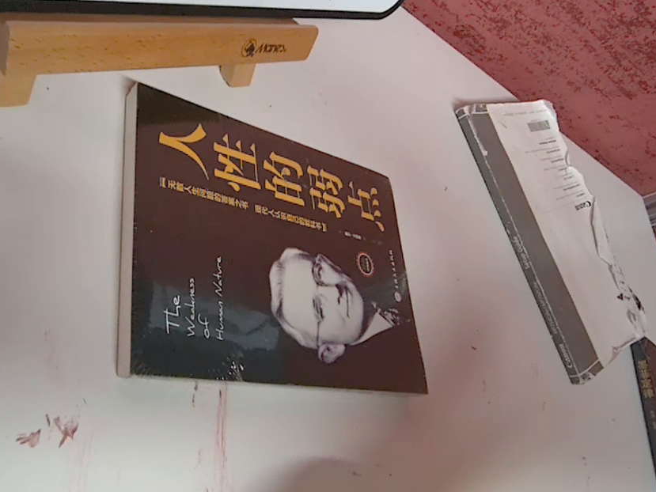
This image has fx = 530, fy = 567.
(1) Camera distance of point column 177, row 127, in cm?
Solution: 28.1 centimetres
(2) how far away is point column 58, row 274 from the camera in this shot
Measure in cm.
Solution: 22.0 centimetres
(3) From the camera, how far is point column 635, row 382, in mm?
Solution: 643 millimetres
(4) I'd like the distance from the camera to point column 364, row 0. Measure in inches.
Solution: 14.7 inches
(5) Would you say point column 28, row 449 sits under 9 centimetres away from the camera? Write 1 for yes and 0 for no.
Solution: 0
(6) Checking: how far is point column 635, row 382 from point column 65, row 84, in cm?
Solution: 62.3 centimetres
